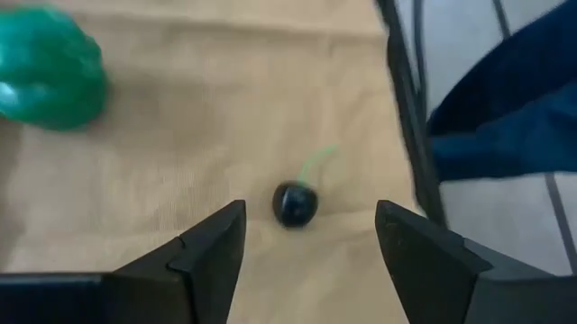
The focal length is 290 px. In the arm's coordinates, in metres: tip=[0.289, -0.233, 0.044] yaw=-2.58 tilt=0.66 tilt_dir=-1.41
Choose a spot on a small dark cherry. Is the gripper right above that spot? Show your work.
Small dark cherry: at (295, 204)
Going straight down, the gripper lands at: (286, 221)
Offset right in the image ~ 0.004 m
Offset up in the image ~ 0.010 m
Image right, in the arm's axes = (cos(yaw), sin(yaw)) = (cos(-2.58), sin(-2.58)) = (-0.846, -0.533)
Image up, in the arm's axes = (-sin(yaw), cos(yaw)) = (0.533, -0.846)
Move = offset right * image right + offset up * image up = 0.004 * (-0.846, -0.533) + 0.010 * (0.533, -0.846) = (0.002, -0.011) m
Goal = tip + move = (0.289, -0.233) + (0.002, -0.011) = (0.291, -0.244) m
Distance to move = sqrt(0.002**2 + (-0.011)**2) = 0.011 m
Lined up (within 0.02 m)? 0.011 < 0.02, so yes
